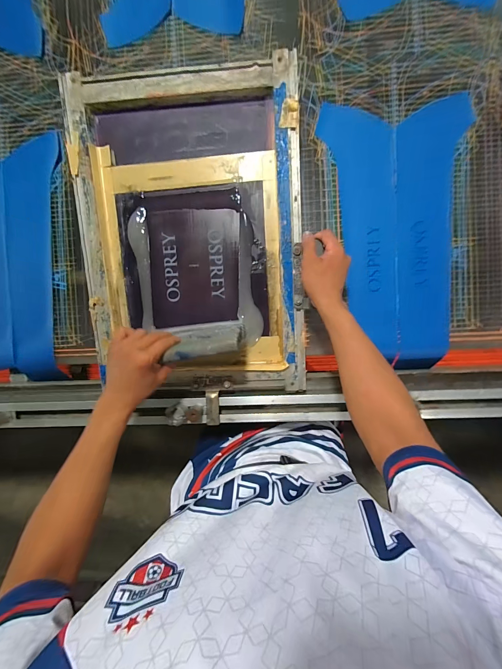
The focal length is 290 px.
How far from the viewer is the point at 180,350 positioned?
0.408 meters

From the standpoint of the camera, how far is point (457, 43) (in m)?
0.504

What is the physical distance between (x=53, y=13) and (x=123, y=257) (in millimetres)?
467

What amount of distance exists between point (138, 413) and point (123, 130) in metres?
0.505

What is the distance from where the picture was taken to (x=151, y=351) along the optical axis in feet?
1.290

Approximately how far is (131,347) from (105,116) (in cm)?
40.1

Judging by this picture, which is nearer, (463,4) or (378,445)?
(378,445)

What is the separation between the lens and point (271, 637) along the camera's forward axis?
168mm

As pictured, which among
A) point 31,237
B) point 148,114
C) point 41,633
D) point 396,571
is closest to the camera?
point 396,571

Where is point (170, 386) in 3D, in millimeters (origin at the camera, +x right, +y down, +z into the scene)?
(-148, 96, 524)

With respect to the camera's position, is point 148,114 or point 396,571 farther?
point 148,114

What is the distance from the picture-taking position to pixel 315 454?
47.7 cm

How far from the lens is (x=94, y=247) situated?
49.6 centimetres

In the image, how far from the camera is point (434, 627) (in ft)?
0.525

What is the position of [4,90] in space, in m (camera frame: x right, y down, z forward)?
(-0.461, -0.458, 0.534)

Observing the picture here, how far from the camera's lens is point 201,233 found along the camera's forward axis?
0.511 meters

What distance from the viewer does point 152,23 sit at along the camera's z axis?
52.8cm

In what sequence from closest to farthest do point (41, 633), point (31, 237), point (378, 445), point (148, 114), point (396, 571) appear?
point (396, 571) < point (41, 633) < point (378, 445) < point (148, 114) < point (31, 237)

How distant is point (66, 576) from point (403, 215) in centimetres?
72.0

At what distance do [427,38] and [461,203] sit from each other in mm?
295

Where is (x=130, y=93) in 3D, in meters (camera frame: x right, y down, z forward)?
(-0.196, -0.389, 0.461)

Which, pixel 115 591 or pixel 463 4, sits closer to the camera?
pixel 115 591

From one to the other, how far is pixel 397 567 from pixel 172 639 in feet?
0.514
